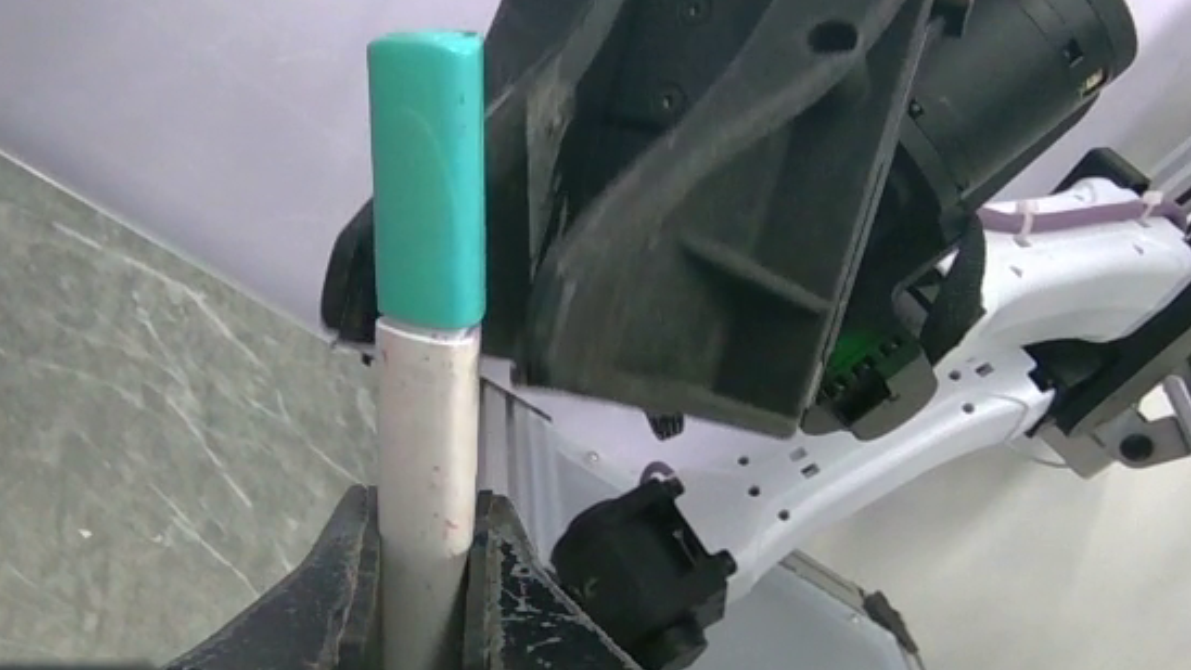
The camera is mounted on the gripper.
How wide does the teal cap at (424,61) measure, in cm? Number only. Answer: 1.1
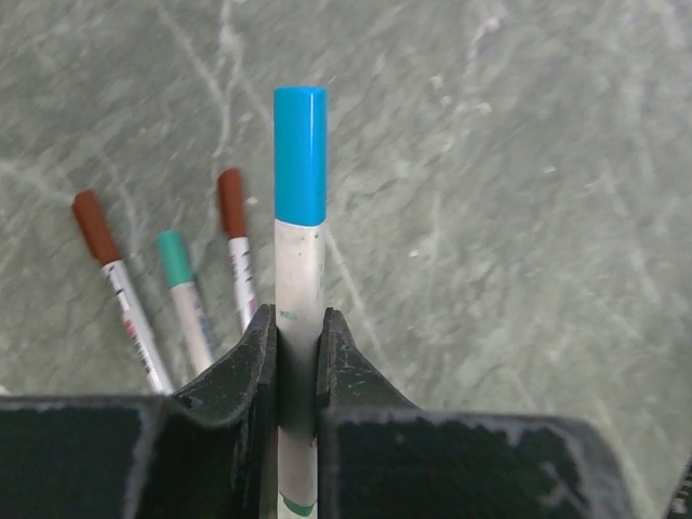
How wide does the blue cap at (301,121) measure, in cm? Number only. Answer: 1.1
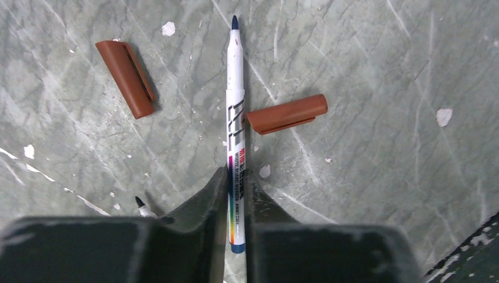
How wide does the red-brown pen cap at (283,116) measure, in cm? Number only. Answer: 1.3
